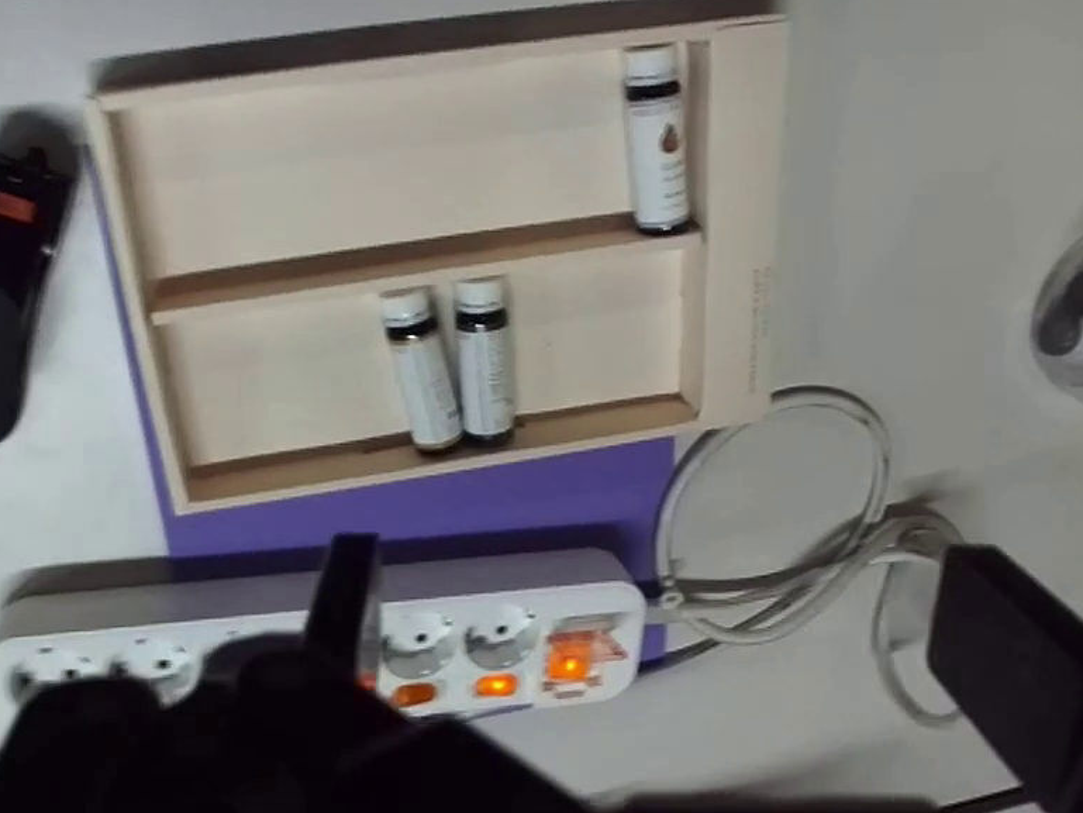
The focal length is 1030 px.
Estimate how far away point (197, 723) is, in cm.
11.3
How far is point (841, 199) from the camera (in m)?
0.497
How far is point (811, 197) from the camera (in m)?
0.493
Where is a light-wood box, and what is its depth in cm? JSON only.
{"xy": [318, 183], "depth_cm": 43.5}
